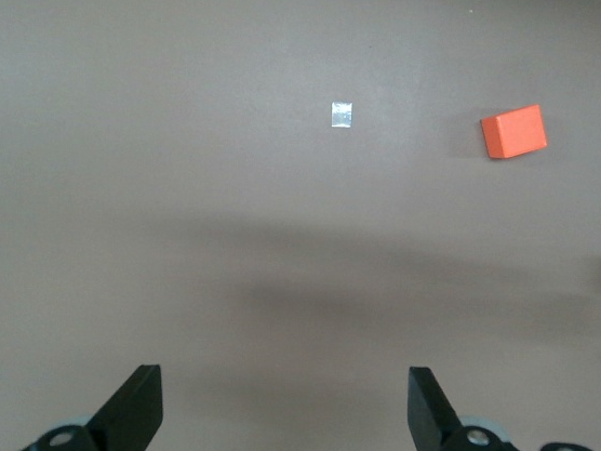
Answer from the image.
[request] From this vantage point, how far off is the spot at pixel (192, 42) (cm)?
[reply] Somewhere near 51.4 centimeters.
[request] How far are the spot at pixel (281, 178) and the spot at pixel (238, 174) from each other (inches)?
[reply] The distance is about 2.2 inches.
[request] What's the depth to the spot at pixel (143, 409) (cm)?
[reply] I'd estimate 13.7 centimeters.
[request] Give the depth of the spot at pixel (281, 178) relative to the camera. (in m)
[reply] The depth is 0.535 meters.
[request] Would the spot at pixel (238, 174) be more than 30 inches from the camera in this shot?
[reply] No.
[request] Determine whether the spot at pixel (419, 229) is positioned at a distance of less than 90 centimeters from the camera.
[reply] Yes.
